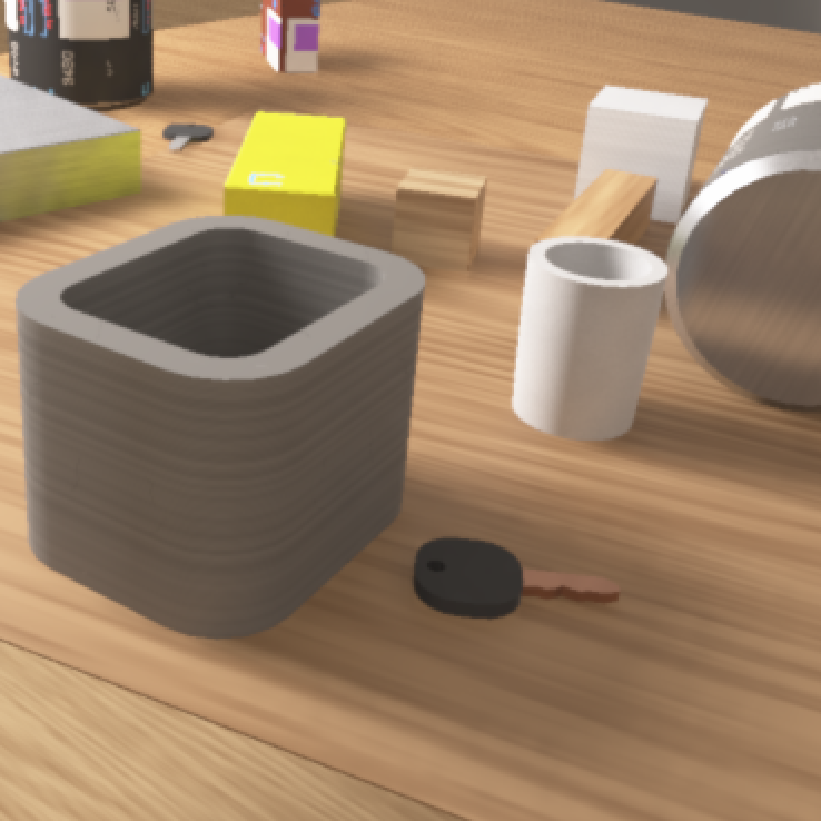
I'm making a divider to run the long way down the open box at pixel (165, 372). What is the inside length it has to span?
6 centimetres

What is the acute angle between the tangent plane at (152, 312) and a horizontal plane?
90 degrees

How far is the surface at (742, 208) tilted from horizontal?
90 degrees

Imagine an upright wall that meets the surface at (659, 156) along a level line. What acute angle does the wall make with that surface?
0 degrees

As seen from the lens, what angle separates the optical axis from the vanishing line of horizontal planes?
28 degrees

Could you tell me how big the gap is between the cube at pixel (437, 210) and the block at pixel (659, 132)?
7 centimetres

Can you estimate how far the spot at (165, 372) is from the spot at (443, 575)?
8 centimetres

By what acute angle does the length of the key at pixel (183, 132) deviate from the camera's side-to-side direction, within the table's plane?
87 degrees

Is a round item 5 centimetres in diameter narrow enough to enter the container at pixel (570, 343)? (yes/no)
No

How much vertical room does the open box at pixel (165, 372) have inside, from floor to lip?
5 centimetres

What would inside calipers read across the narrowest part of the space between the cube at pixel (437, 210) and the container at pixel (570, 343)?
8 centimetres

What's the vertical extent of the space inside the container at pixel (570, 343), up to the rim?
4 centimetres

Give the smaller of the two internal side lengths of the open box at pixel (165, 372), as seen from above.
5 centimetres

